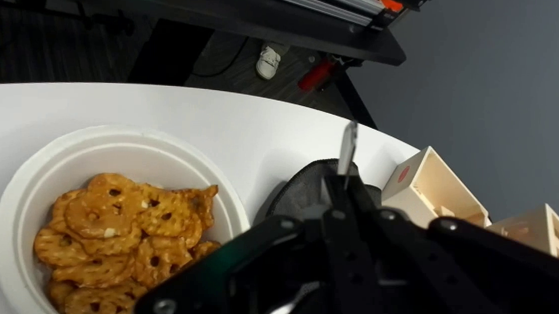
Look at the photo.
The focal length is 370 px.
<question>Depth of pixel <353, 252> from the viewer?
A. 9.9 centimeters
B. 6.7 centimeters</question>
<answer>A.</answer>
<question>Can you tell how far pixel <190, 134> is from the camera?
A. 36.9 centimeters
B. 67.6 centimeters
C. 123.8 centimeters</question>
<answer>A.</answer>
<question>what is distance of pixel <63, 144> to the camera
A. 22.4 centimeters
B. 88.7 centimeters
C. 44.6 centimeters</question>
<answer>A.</answer>
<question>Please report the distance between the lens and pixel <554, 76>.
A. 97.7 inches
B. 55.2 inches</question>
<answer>B.</answer>
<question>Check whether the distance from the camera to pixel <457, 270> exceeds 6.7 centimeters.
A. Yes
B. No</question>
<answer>A.</answer>
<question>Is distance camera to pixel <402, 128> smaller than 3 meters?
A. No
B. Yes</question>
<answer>B.</answer>
